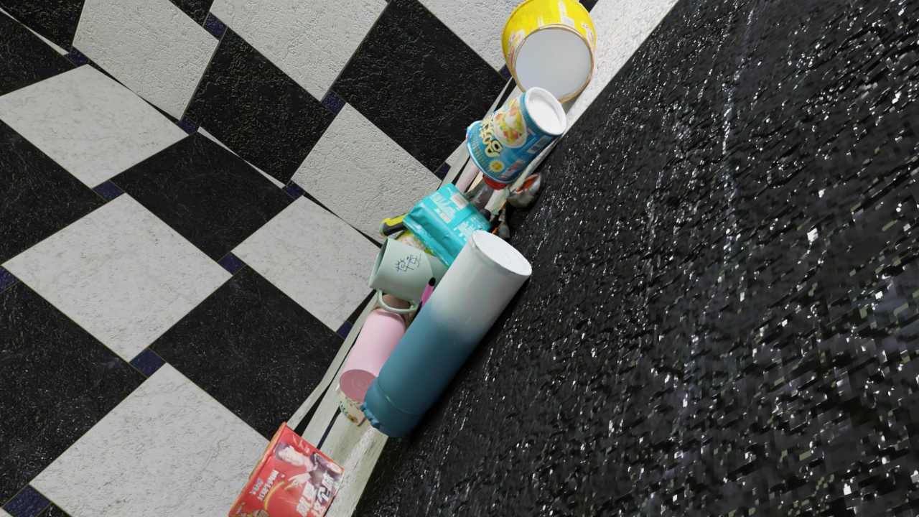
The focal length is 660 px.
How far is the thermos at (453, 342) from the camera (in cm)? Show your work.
Edge pixels: (509, 243), (377, 429)
Actual size across the line of sight ≈ 21.4 cm
Size in the image = √((509 − 377)² + (429 − 243)²) = 228 px
Depth = focal length × actual size ÷ size in the image = 660 × 21.4 ÷ 228 = 61.9 cm
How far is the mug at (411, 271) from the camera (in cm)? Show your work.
Edge pixels: (416, 247), (389, 311)
Actual size across the line of sight ≈ 10.9 cm
Size in the image = √((416 − 389)² + (311 − 247)²) = 69 px
Depth = focal length × actual size ÷ size in the image = 660 × 10.9 ÷ 69 = 104.3 cm
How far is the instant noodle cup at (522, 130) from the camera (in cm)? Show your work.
Edge pixels: (476, 166), (551, 93)
Actual size across the line of sight ≈ 13.9 cm
Size in the image = √((551 − 476)² + (166 − 93)²) = 105 px
Depth = focal length × actual size ÷ size in the image = 660 × 13.9 ÷ 105 = 87.4 cm
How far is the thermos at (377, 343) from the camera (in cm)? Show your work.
Edge pixels: (401, 299), (343, 393)
Actual size across the line of sight ≈ 16.9 cm
Size in the image = √((401 − 343)² + (393 − 299)²) = 110 px
Depth = focal length × actual size ÷ size in the image = 660 × 16.9 ÷ 110 = 101.4 cm
